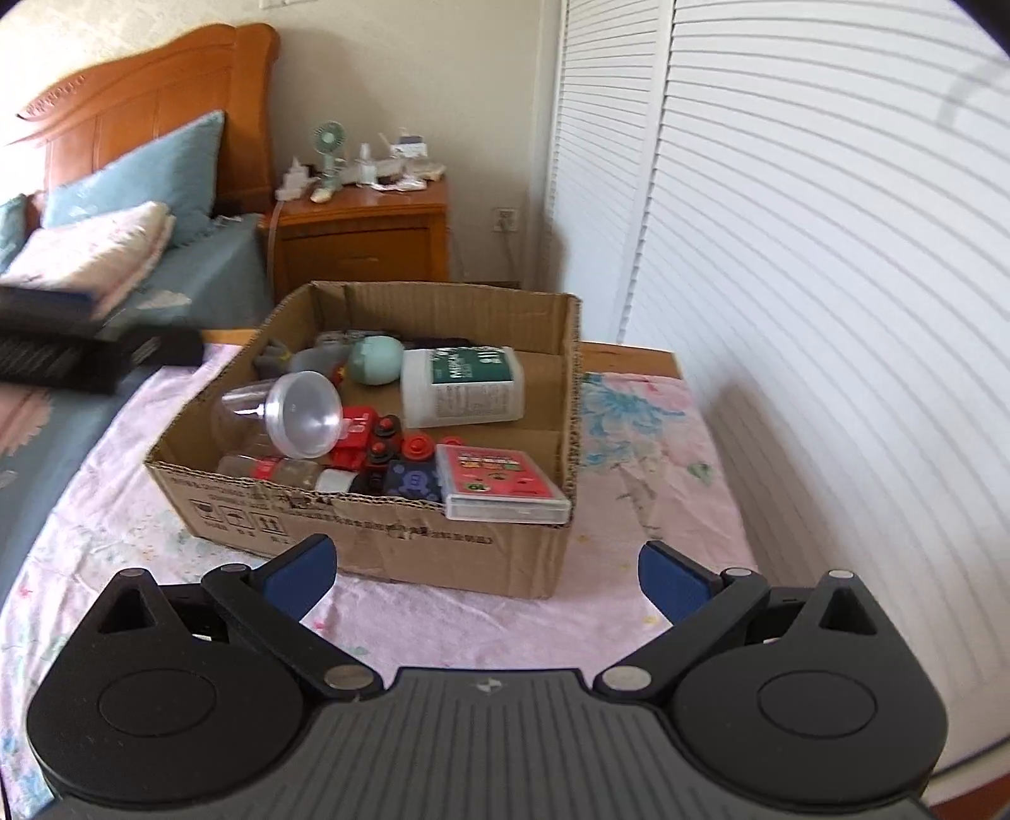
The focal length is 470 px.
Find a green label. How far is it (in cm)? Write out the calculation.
Pixel: (475, 365)
Endpoints: (431, 366), (509, 363)
Size in the image = sqrt((509 - 431)^2 + (366 - 363)^2) = 78 px
Real size: about 5.4 cm
Depth = focal length * real size / size in the image = 470 * 5.4 / 78 = 32.5 cm
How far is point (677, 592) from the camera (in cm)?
10.2
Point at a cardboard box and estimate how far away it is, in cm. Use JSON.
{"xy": [404, 537], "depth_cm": 22.9}
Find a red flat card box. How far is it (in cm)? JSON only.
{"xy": [502, 489], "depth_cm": 21.2}
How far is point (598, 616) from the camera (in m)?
0.254
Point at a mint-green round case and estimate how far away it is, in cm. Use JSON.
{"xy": [377, 360], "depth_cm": 37.6}
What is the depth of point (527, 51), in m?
1.064
